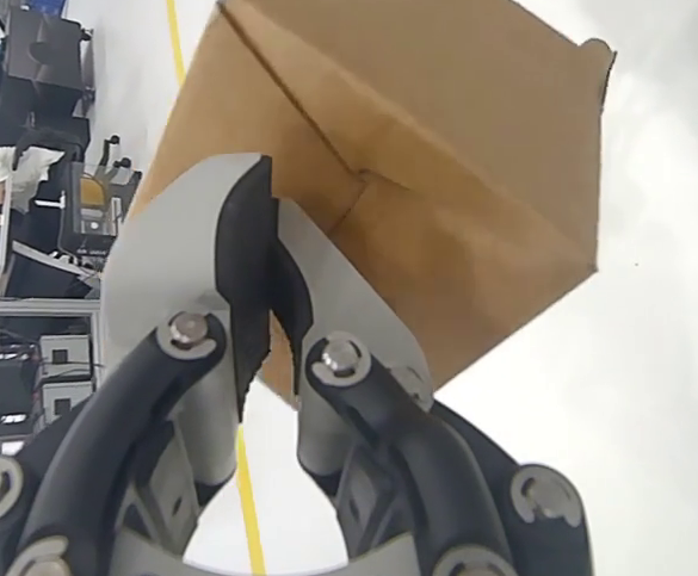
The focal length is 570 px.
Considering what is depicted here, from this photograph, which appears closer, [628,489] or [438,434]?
[438,434]

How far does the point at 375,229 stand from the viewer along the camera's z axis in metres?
0.130

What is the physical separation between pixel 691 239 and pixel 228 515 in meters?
2.163

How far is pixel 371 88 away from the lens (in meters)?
0.111

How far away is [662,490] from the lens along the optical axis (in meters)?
0.435

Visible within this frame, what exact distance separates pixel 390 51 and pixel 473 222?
1.58 inches

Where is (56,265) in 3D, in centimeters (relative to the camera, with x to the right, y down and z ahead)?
(-165.2, -11.2, 305.6)

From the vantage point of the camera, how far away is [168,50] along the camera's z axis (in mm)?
2958

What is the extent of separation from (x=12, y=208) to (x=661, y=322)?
3.368 m

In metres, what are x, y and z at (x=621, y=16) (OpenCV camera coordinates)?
(0.210, -0.208, 0.441)

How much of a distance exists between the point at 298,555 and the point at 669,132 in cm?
178.1

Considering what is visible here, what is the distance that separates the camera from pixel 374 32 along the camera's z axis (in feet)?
0.394

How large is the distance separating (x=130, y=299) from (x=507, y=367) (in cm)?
47.5

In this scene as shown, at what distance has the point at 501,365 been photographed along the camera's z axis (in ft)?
1.756

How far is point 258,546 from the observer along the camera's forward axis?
6.803ft

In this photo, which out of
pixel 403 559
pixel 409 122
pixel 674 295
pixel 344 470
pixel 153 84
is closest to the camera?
pixel 403 559

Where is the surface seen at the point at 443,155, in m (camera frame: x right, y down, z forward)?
(0.019, -0.026, 0.114)

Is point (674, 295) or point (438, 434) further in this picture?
point (674, 295)

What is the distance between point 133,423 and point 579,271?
0.284 ft

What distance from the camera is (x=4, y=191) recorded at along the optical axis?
9.408 feet

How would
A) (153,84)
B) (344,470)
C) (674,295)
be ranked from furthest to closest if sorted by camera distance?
(153,84), (674,295), (344,470)

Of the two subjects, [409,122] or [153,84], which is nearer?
[409,122]

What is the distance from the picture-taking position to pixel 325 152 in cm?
12.1
